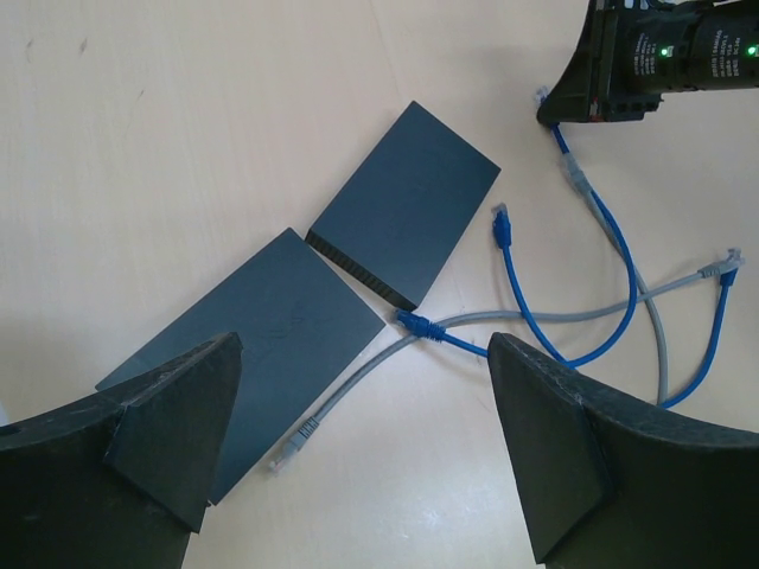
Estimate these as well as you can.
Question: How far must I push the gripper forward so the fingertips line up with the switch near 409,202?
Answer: Approximately 8.0 in

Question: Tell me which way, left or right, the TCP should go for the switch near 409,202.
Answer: Right

